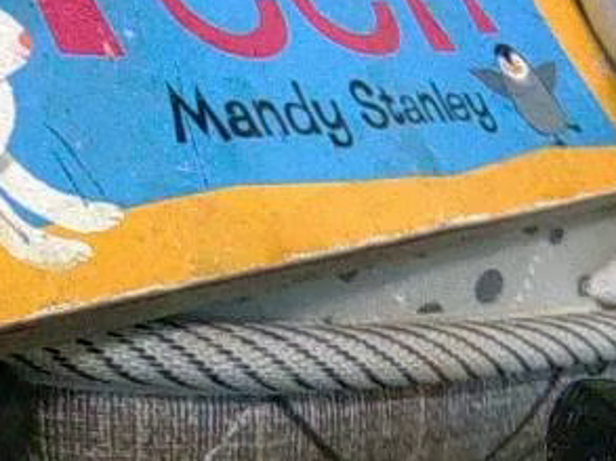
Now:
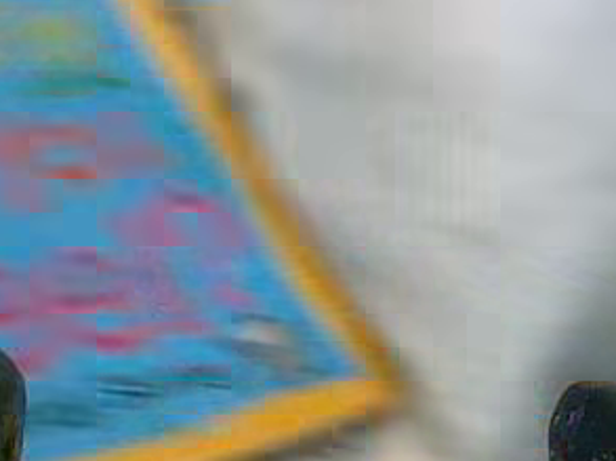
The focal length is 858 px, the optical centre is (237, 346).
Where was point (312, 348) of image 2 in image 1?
[568, 99]
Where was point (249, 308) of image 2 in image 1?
[501, 32]
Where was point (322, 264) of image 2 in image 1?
out of view
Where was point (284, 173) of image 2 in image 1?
out of view
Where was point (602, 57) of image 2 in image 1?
out of view
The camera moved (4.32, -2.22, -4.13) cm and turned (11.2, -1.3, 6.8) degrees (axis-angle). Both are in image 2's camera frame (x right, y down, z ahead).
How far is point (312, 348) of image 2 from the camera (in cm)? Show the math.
Same point in image 1: (568, 99)
Lens distortion: small
Without the rotation = (568, 99) rotated by (-11.2, 1.3, -6.8) degrees = (556, 234)
Parallax in x = 556 - 312 = 244 px
Pixels from centre = 556 - 237 = 319 px
Depth = (focal length * move right - pixels from centre * move ahead) / parallax = (858 * 4.32 - 319 * (-4.13)) / 244 = (3706.56 - (-1317.47)) / 244 = 5024.03 / 244 = 20.6 cm
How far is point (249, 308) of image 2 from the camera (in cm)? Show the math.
Same point in image 1: (501, 32)
Lens distortion: small
Without the rotation = (501, 32) rotated by (-11.2, 1.3, -6.8) degrees = (480, 182)
Parallax in x = 480 - 249 = 231 px
Pixels from centre = 480 - 237 = 243 px
Depth = (focal length * move right - pixels from centre * move ahead) / parallax = (858 * 4.32 - 243 * (-4.13)) / 231 = (3706.56 - (-1003.59)) / 231 = 4710.15 / 231 = 20.4 cm
